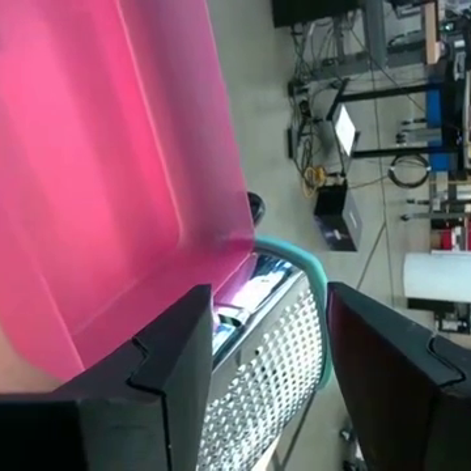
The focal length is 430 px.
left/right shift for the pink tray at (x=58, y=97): 0.122 m left
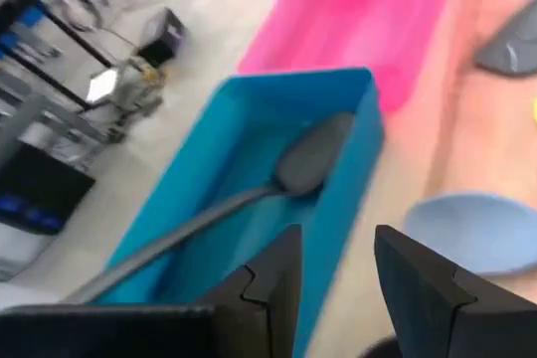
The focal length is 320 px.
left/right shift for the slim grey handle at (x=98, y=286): 0.177 m left
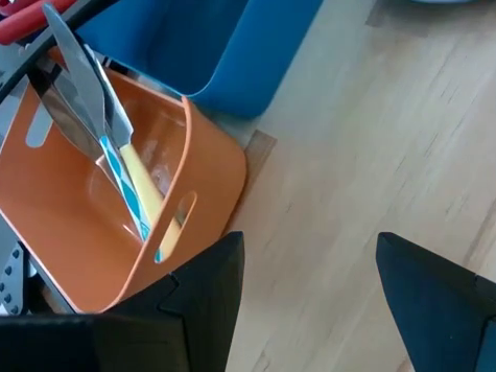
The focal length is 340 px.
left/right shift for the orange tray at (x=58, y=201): 0.218 m left
